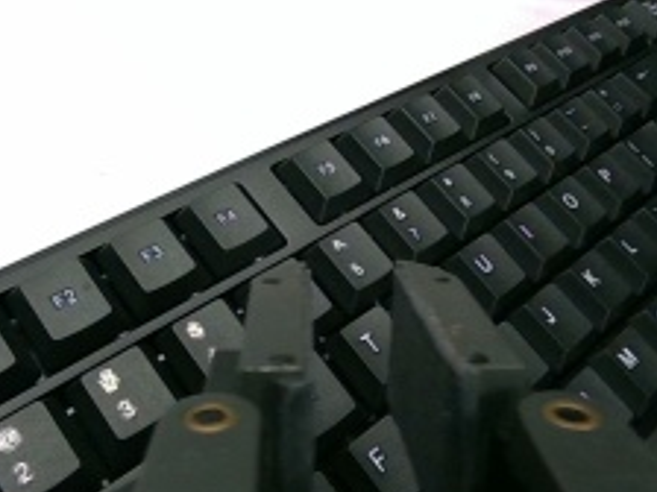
Q1. What is the depth value of the surface at (511, 440)? [cm]
A1. 7.1 centimeters.

Q2. What is the depth value of the surface at (265, 393)? [cm]
A2. 7.3 centimeters.

Q3. What is the depth value of the surface at (394, 355)? [cm]
A3. 10.0 centimeters.

Q4. What is the depth value of the surface at (63, 253)? [cm]
A4. 12.2 centimeters.

Q5. What is the depth value of the surface at (626, 60)? [cm]
A5. 22.5 centimeters.

Q6. What is the depth value of the surface at (365, 490)? [cm]
A6. 11.4 centimeters.

